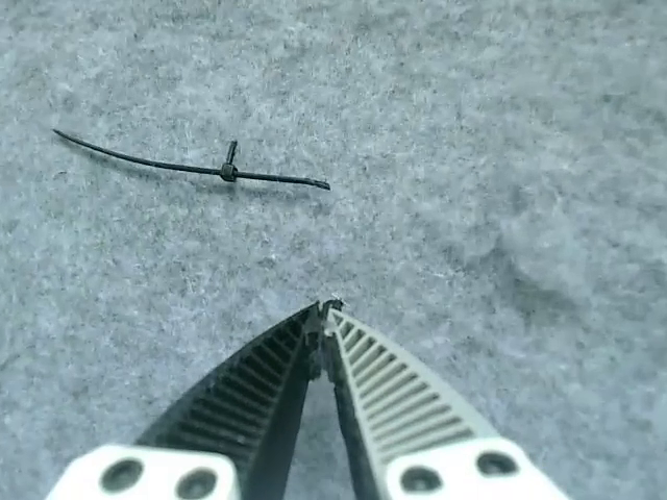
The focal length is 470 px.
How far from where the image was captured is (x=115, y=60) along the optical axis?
0.177 m

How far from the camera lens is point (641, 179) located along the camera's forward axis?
129 millimetres

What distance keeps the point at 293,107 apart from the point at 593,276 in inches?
4.08

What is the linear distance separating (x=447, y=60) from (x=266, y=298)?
9.3 cm

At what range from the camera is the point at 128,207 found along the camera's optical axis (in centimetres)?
16.3

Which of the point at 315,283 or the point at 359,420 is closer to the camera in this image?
the point at 359,420

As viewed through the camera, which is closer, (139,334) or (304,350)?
(304,350)

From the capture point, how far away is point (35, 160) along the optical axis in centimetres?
17.6

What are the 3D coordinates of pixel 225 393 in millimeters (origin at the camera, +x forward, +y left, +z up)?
(99, 23, -30)

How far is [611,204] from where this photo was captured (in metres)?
0.129

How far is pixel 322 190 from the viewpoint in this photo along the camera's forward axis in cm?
14.9

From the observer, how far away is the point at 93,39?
0.181m

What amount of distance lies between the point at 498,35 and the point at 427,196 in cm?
5.5

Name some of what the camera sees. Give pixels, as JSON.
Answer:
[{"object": "black zip tie", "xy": [224, 171]}]

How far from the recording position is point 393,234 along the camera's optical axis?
0.463 ft

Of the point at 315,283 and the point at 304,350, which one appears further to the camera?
the point at 315,283

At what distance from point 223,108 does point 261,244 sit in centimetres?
5.1

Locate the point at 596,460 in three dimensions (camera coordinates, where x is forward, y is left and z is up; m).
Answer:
(0.119, -0.067, -0.054)
